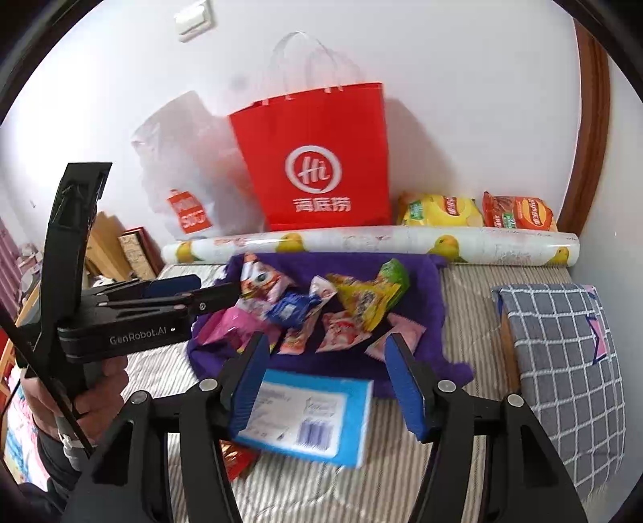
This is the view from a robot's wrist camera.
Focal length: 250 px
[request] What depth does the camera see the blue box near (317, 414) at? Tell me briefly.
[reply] The blue box near (317, 414) sits 8.1 in from the camera.
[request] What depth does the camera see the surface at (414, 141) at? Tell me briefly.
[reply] The surface at (414, 141) sits 15.5 in from the camera.
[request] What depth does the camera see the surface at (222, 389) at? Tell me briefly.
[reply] The surface at (222, 389) sits 2.9 in from the camera.
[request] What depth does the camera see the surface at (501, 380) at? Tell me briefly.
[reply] The surface at (501, 380) sits 9.3 in from the camera.
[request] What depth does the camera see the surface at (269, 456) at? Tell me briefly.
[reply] The surface at (269, 456) sits 8.9 in from the camera.
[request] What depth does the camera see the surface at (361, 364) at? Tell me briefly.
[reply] The surface at (361, 364) sits 11.0 in from the camera.
